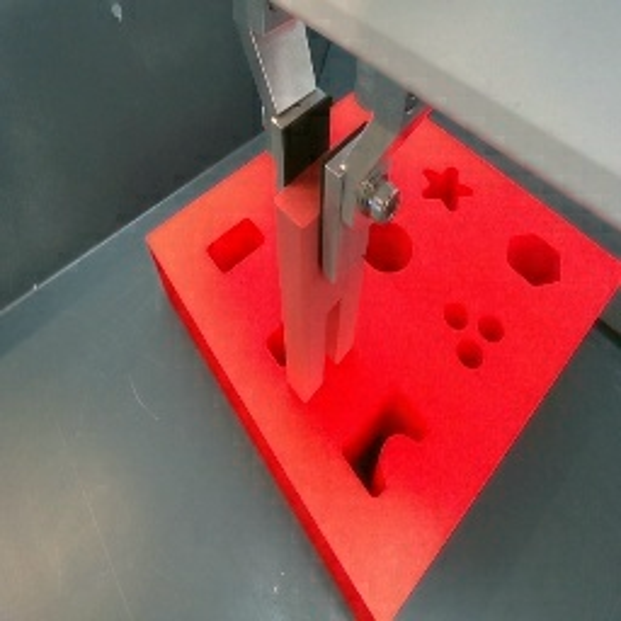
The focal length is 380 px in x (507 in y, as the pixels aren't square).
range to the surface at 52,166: 29.2 cm.
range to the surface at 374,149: 10.6 cm.
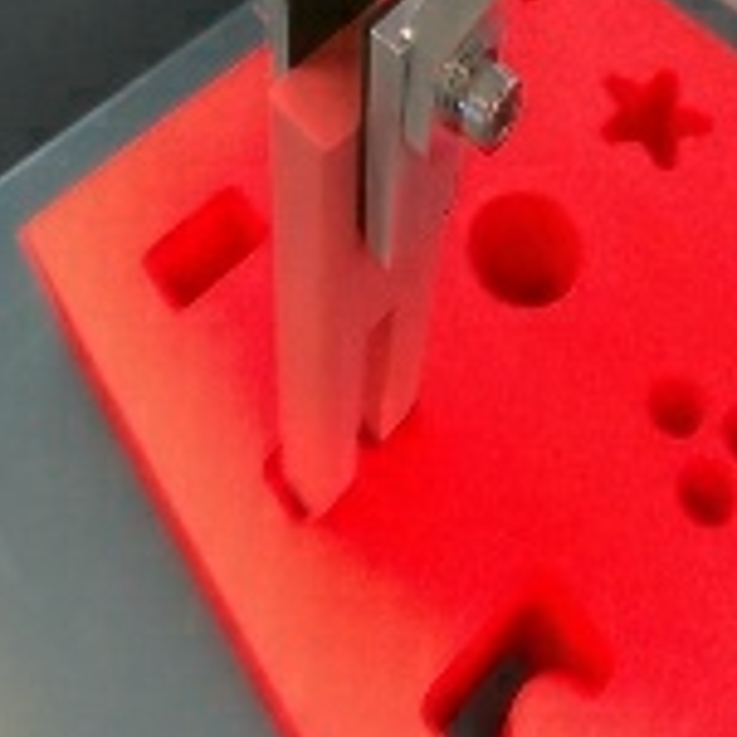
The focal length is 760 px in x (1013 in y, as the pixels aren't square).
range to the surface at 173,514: 21.5 cm.
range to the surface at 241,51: 35.6 cm.
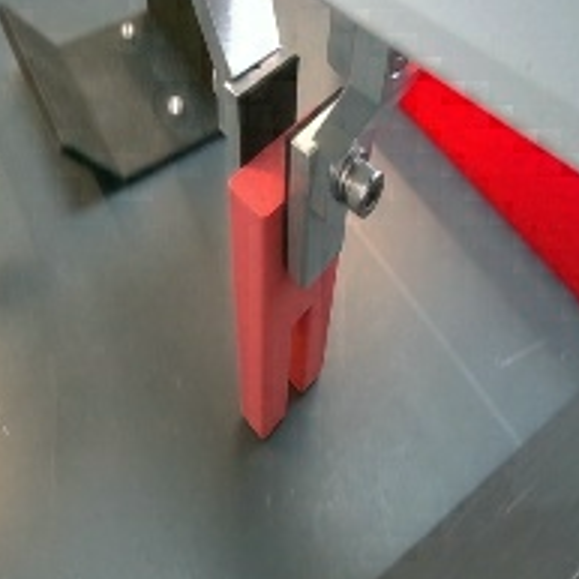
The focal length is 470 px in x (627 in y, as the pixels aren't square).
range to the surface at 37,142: 28.9 cm.
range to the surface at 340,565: 18.4 cm.
